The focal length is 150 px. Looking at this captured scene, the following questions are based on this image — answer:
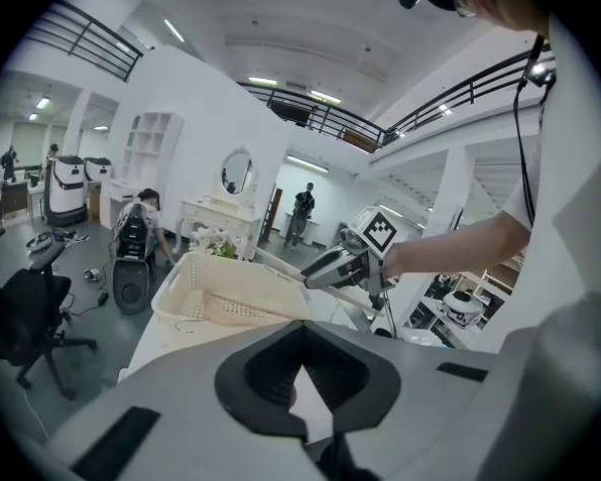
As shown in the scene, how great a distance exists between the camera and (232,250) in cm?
55.5

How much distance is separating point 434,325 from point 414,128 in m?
3.383

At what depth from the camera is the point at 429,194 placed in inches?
123.65

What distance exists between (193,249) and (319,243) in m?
4.522

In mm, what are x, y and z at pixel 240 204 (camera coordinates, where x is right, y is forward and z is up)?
(-817, 1978, 500)

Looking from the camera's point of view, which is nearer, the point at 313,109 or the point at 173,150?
the point at 173,150

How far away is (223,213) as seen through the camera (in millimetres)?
1658

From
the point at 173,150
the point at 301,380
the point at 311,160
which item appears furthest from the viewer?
the point at 311,160

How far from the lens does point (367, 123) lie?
3.063 metres

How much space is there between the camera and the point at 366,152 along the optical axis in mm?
3335

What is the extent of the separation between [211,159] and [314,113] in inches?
112.87

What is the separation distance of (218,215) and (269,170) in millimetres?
913

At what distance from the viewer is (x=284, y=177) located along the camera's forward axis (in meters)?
4.322

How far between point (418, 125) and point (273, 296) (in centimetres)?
368.8

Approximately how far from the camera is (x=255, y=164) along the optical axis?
6.262 feet

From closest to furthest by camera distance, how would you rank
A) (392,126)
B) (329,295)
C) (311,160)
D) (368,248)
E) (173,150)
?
1. (368,248)
2. (329,295)
3. (173,150)
4. (392,126)
5. (311,160)

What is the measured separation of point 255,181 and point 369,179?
3.265 metres

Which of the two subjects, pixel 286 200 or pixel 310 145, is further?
pixel 286 200

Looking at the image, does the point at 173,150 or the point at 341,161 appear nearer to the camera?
the point at 173,150

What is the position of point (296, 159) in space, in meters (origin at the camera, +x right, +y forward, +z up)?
(-0.099, 4.080, 2.309)

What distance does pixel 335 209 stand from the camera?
15.218 ft

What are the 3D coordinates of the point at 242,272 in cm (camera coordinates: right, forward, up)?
(-19.3, 48.2, -10.7)

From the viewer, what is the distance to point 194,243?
0.465 metres
